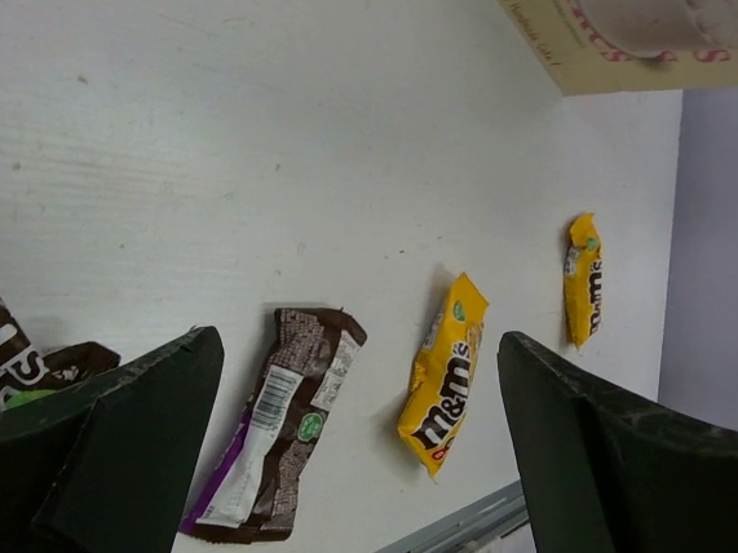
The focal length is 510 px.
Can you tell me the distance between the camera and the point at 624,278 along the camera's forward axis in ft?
1.995

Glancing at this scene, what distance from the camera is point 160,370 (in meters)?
0.110

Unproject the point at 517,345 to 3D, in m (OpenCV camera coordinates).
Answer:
(0.038, 0.018, 0.130)

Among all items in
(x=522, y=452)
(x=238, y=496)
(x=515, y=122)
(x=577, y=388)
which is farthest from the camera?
(x=515, y=122)

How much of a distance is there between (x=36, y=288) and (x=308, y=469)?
0.566 ft

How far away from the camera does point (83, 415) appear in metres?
0.083

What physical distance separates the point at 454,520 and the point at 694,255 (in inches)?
22.93

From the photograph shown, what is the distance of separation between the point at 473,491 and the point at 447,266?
0.193 meters

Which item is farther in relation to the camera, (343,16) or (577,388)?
(343,16)

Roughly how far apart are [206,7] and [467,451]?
35.1cm

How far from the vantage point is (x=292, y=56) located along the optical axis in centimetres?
26.8

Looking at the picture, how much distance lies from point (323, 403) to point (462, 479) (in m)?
0.186

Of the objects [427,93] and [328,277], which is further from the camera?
[427,93]

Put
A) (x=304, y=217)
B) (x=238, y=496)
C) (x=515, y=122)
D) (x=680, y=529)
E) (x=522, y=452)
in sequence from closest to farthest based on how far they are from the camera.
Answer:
(x=680, y=529), (x=522, y=452), (x=238, y=496), (x=304, y=217), (x=515, y=122)

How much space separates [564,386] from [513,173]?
0.351 meters

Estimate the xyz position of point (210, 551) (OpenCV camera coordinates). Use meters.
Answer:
(-0.081, 0.140, 0.254)

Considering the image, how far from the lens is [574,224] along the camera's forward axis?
0.490 m

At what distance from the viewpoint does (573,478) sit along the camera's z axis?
0.093 meters

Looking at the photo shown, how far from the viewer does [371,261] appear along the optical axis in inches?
12.51

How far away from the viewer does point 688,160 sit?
74.7cm

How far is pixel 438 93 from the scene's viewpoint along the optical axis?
13.77 inches

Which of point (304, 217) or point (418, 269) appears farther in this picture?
point (418, 269)

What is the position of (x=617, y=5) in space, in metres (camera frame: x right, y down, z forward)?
(0.167, -0.182, 0.338)
